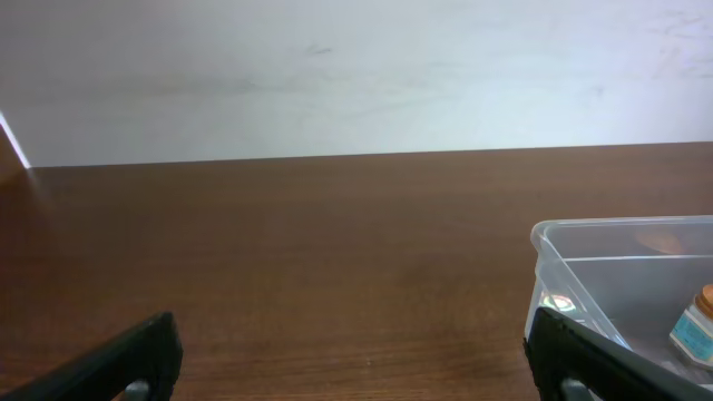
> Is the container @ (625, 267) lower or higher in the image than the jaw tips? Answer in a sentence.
In the image, the container @ (625, 267) appears higher than the jaw tips.
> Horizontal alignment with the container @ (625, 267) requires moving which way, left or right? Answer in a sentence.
To bring the tool in line with the container @ (625, 267), nudge it right.
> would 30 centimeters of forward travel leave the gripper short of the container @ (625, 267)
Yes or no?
no
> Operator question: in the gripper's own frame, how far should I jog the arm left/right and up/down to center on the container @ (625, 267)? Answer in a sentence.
The alignment correction needed for the container @ (625, 267) in gripper coordinates is 19.6 centimeters to the right and 8.7 centimeters down.
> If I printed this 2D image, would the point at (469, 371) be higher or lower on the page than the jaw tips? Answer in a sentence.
In the 2D image, the point at (469, 371) appears lower than the jaw tips.
